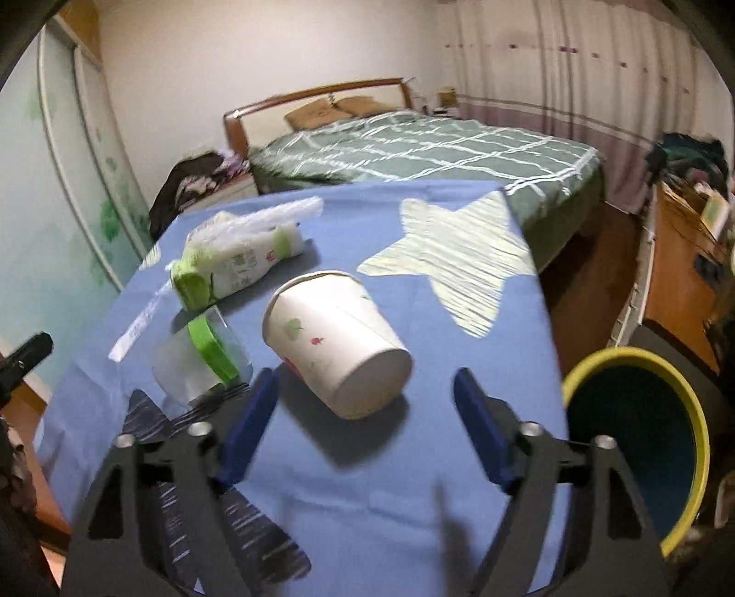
width of the white paper cup at pixel x=322, y=322? (in inches) Leave out the unit.
2.4

Give the true size of the white paper cup at pixel x=322, y=322 along its longest axis. (in inches) Leave out the unit.
4.0

